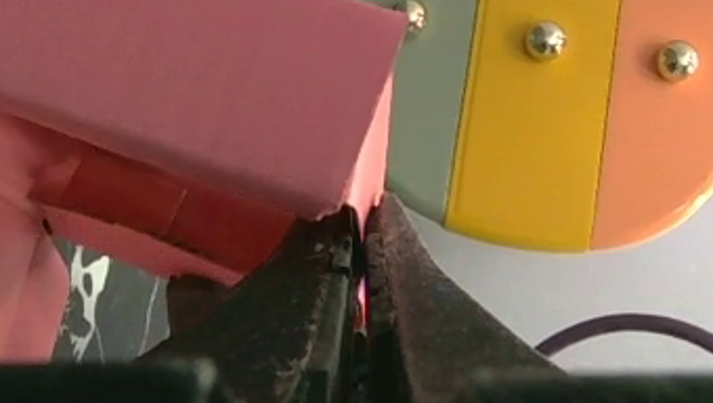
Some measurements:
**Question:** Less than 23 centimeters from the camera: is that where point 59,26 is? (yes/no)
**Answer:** yes

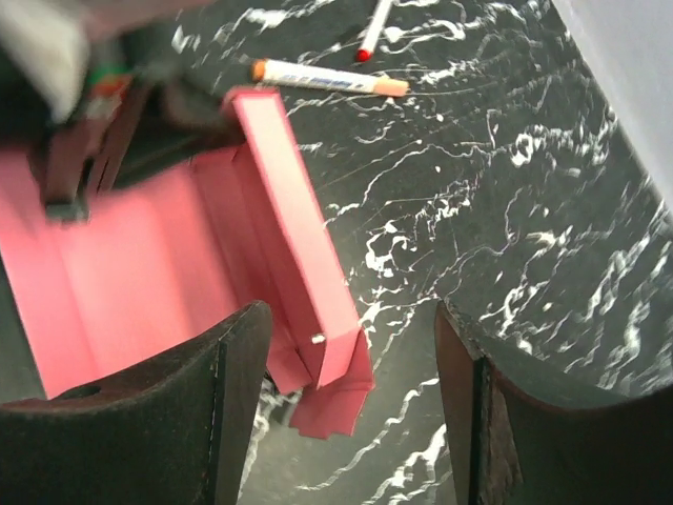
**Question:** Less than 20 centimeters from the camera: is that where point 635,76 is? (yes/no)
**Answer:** no

